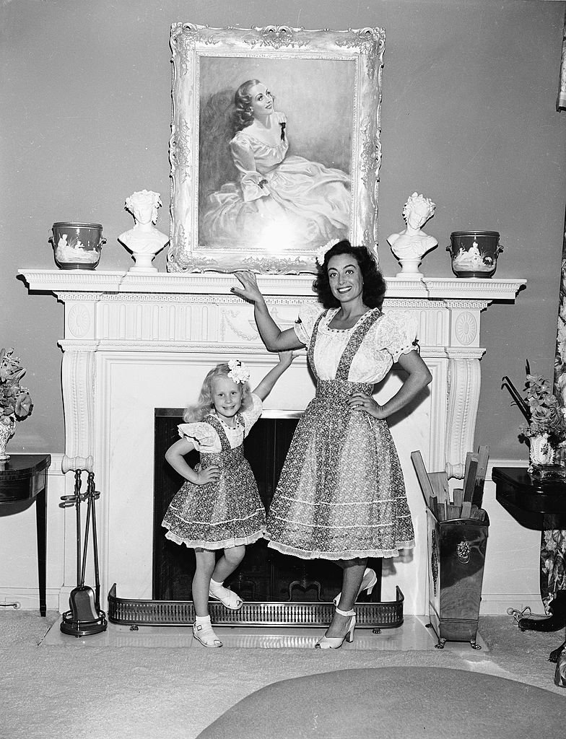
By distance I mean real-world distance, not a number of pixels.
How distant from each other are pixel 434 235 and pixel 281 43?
3.56 ft

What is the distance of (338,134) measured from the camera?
3.65 meters

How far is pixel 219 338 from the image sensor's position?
3648 millimetres

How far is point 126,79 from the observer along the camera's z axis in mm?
3623

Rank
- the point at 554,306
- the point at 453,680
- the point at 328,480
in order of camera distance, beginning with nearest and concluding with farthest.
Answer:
the point at 453,680
the point at 328,480
the point at 554,306

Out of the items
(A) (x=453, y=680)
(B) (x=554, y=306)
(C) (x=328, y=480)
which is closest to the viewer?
(A) (x=453, y=680)

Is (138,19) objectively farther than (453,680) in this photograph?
Yes

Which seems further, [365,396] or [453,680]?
[365,396]

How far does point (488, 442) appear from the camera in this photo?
383 cm

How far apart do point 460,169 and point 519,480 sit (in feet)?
4.63

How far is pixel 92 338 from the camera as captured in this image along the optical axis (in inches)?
142

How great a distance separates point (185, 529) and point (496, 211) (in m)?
1.97

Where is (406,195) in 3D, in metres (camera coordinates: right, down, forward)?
(0.56, -0.79, 3.71)

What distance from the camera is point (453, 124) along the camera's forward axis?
369 centimetres

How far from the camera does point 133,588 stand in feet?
12.2

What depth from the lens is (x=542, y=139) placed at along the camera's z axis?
12.2 feet

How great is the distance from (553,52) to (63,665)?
10.9 ft

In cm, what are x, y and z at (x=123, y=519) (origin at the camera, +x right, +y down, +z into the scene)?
(-72, 68, 371)

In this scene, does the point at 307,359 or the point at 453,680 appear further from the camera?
the point at 307,359

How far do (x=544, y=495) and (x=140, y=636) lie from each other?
5.79ft

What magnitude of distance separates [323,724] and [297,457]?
1.73m

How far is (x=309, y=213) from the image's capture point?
12.0 ft

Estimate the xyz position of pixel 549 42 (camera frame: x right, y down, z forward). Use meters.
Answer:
(1.20, -1.47, 3.68)
